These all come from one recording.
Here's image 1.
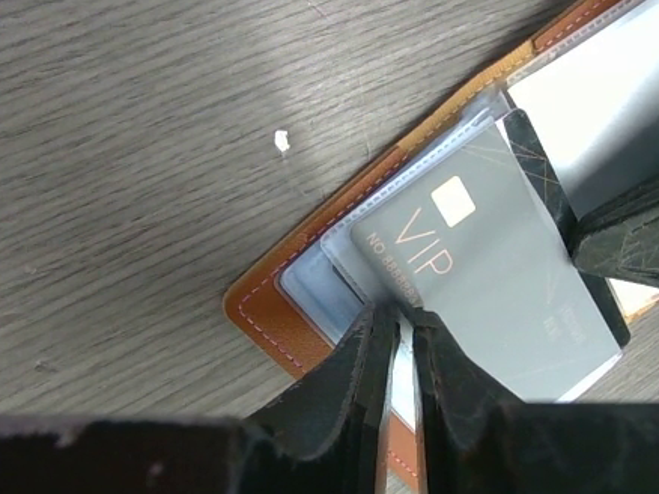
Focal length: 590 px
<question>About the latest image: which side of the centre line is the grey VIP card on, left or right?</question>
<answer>right</answer>
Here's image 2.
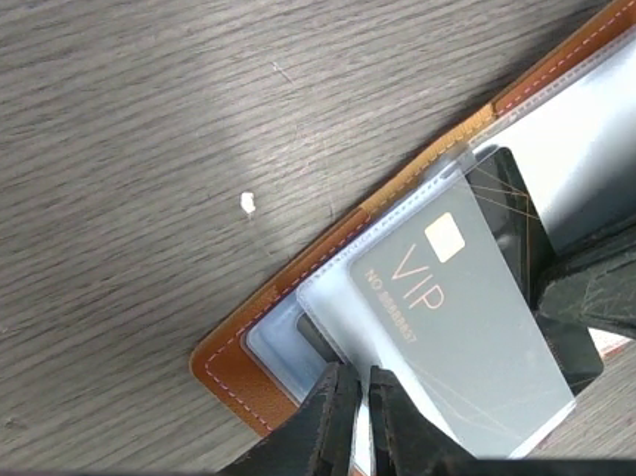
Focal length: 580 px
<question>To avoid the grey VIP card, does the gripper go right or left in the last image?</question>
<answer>left</answer>
